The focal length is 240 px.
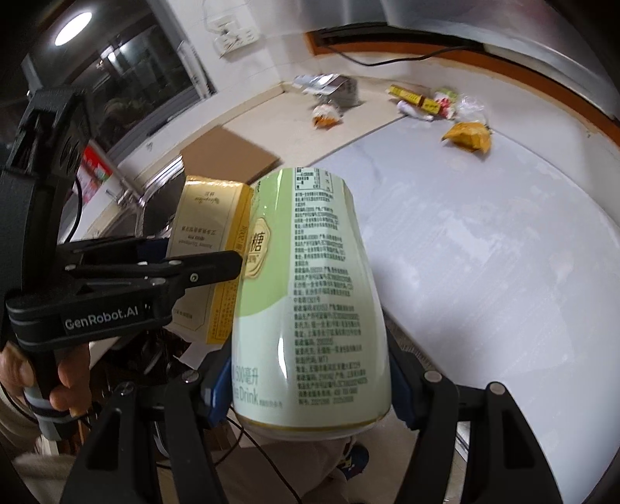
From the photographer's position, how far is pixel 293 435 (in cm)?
6.5

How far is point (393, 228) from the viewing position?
24.0cm

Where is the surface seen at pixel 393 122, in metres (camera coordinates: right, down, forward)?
(0.155, -0.272, 0.368)

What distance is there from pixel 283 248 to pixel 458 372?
0.17 metres

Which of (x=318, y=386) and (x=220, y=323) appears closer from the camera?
(x=318, y=386)

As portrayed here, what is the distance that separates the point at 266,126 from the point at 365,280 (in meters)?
0.56

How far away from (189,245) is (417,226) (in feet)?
0.71

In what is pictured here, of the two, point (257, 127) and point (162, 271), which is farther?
point (257, 127)

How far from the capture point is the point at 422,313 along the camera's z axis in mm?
184

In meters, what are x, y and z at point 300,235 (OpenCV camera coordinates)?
(-0.004, -0.012, 0.093)

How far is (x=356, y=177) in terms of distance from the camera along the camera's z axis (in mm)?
301

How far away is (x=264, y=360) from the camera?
0.07 metres

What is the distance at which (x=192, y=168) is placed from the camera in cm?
49.7

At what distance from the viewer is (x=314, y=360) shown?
7.1cm

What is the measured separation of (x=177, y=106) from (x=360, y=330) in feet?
3.15

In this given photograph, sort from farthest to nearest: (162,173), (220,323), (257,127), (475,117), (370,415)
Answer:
(162,173) → (257,127) → (475,117) → (220,323) → (370,415)

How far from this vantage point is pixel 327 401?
2.60 inches
